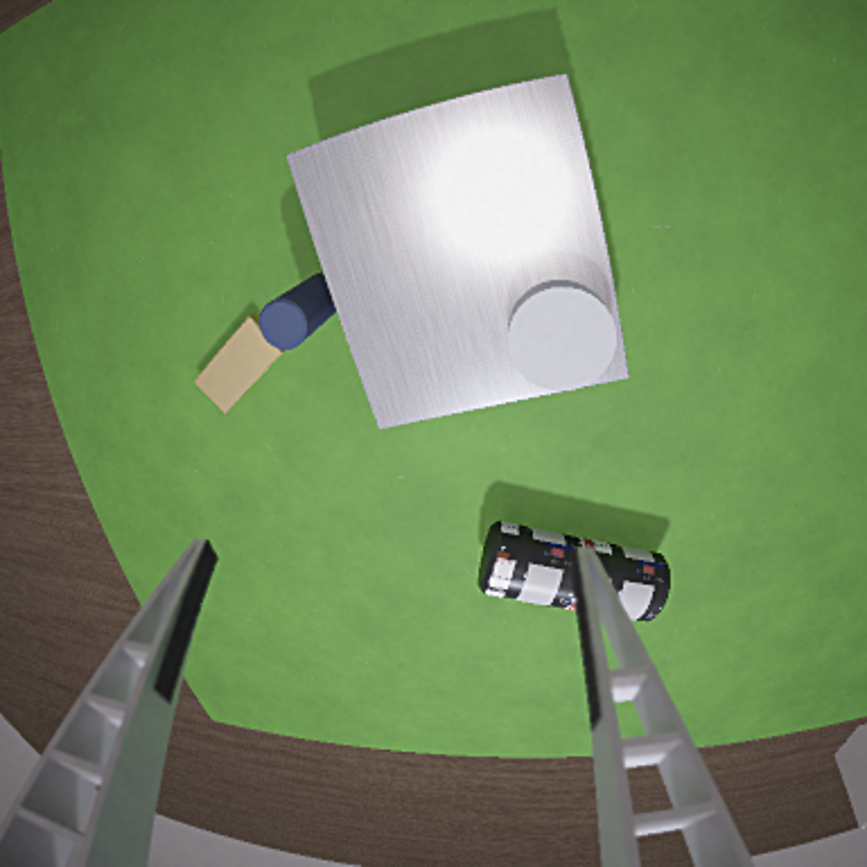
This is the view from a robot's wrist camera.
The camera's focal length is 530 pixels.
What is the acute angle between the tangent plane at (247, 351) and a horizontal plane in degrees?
0

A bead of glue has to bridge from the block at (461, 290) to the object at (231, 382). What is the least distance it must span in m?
0.063

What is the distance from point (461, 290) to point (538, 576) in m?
0.195

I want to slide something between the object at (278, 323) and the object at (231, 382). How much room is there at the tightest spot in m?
0.032

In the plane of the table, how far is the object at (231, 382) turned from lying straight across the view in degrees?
42

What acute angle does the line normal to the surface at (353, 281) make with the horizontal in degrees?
90

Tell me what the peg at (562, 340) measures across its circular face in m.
0.051

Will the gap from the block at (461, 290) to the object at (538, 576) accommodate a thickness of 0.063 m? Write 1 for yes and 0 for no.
1

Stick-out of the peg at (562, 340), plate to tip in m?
0.018

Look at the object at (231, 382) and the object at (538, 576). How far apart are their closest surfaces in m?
0.183

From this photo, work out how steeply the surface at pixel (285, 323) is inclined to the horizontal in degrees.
0

